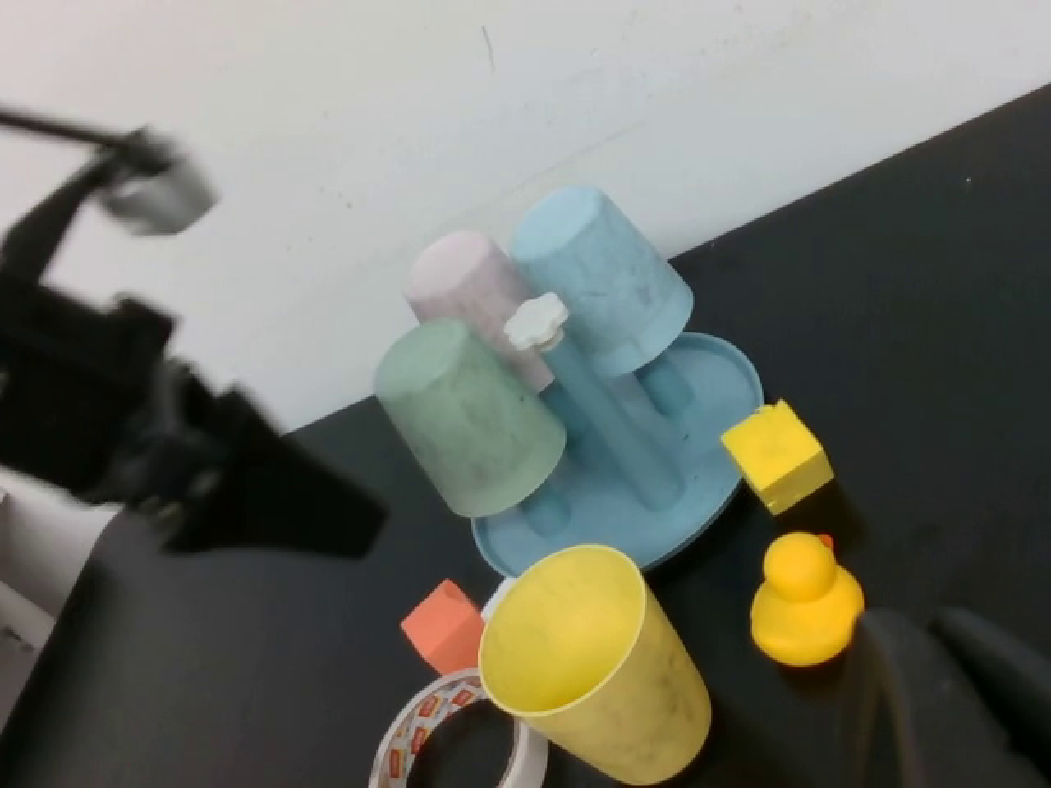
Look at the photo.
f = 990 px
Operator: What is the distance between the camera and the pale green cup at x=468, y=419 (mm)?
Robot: 399mm
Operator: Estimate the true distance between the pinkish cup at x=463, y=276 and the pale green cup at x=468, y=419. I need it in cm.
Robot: 7.0cm
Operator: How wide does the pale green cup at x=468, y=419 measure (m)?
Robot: 0.054m
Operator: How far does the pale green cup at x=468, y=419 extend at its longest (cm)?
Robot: 8.6cm
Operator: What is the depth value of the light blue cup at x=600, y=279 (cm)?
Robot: 42.5cm
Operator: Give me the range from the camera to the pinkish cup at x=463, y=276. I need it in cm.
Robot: 43.2cm
